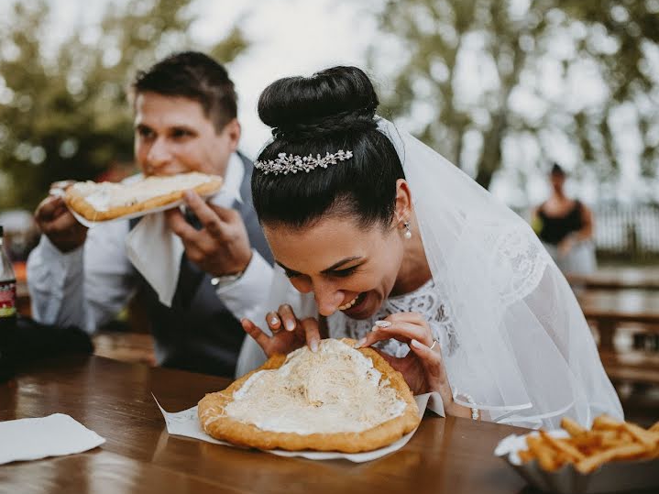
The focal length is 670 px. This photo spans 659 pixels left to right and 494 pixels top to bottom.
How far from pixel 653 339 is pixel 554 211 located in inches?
65.0

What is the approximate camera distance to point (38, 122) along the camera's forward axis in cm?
1120

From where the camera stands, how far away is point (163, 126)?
2.67m

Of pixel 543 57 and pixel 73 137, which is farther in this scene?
pixel 73 137

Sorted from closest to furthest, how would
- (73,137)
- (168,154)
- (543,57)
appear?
(168,154)
(543,57)
(73,137)

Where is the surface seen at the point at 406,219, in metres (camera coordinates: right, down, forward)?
(0.21, -0.08, 1.84)

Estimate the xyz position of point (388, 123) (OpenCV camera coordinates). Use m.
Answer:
(0.16, -0.34, 1.82)

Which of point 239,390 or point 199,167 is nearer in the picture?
point 239,390

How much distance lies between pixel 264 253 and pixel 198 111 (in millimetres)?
641

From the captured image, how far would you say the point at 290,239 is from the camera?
1.57m

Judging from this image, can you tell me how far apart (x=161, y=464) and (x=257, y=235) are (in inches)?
69.6

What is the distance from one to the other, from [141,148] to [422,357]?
5.68ft

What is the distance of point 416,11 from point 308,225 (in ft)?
31.7

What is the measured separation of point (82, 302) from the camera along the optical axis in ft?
8.86

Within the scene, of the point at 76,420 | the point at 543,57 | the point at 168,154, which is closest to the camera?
the point at 76,420

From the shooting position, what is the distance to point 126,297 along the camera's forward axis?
9.79ft

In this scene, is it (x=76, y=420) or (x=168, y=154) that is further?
(x=168, y=154)

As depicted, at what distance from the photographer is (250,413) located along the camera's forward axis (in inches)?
51.6

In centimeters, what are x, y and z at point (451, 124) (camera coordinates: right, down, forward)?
(202, -204, 1119)

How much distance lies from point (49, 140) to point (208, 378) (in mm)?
11108

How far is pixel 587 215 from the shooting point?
7.29 meters

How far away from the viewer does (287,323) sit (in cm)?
163

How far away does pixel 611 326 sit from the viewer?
4578 millimetres
